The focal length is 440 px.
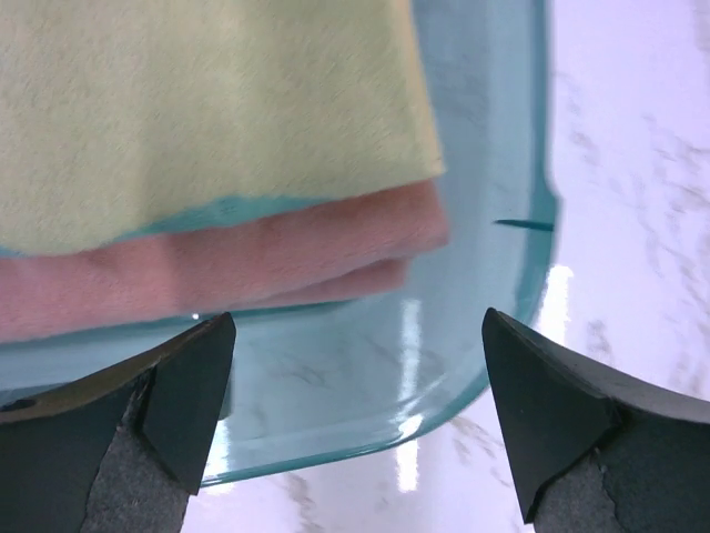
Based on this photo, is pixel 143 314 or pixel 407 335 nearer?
pixel 143 314

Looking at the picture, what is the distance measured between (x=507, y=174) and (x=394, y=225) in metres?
0.110

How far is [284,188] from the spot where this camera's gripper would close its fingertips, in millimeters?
55

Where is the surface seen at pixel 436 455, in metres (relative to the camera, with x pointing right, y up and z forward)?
(0.044, -0.109, 0.252)

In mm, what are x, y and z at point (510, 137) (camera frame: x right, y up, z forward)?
(81, 71, 236)

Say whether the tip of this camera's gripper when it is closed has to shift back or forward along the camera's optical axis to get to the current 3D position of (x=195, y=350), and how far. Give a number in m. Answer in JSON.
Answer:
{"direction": "back", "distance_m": 0.035}

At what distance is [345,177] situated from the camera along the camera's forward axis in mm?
157

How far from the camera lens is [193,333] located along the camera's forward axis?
11.9 cm

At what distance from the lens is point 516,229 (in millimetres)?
244

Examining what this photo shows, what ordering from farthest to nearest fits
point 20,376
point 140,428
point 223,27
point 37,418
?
1. point 20,376
2. point 223,27
3. point 140,428
4. point 37,418

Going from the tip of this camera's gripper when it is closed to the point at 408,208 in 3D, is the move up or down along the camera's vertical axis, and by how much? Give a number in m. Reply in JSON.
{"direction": "up", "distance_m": 0.040}

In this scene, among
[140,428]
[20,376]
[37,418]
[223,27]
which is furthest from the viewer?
[20,376]

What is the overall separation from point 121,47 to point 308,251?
0.319 feet

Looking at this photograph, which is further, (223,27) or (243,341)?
(243,341)

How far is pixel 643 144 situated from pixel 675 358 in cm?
13.9

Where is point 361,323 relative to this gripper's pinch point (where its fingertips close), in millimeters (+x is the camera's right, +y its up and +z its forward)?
(1, -11, 82)

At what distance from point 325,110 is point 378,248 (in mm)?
52

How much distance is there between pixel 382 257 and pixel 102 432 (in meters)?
0.110

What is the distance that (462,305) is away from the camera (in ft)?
0.796

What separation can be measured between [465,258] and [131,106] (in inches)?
6.75

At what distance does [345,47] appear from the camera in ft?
0.480

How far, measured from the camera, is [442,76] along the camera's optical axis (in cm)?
22.3

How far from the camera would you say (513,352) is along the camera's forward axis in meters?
0.119

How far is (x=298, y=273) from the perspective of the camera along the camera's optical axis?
0.534 feet

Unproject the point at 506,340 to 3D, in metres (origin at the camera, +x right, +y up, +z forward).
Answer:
(0.042, -0.021, 0.124)

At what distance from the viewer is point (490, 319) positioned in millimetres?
141

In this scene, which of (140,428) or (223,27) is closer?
(140,428)
